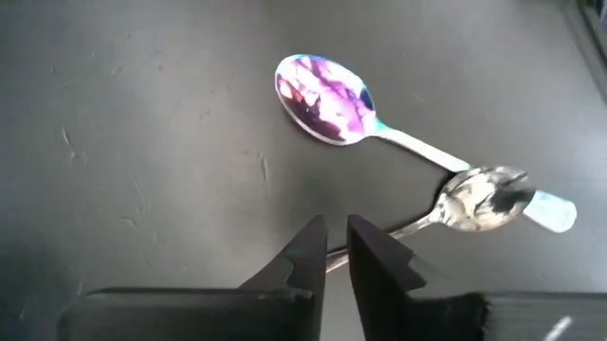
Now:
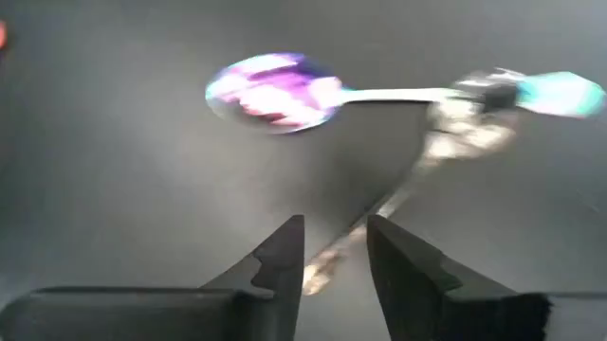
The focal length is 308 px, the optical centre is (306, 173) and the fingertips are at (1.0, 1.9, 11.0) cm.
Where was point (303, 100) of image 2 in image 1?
[348, 120]
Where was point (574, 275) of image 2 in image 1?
out of view
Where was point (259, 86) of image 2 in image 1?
[327, 92]
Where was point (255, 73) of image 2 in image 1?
[330, 79]
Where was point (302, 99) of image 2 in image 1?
[347, 118]
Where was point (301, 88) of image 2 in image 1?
[352, 108]
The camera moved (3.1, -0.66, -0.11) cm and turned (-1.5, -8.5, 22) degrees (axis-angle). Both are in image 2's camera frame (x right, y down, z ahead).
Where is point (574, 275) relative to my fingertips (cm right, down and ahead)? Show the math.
Same point in image 1: out of view, so can't triangulate
Depth ≈ 17.4 cm
Right of the camera ≈ 15.4 cm
Down from the camera ≈ 5.8 cm
From the fingertips = (right, down, depth) - fingertips = (15.4, 5.8, 17.4) - (1.0, 1.9, 11.0) = (14.4, 3.9, 6.4) cm
Between the fingers? no
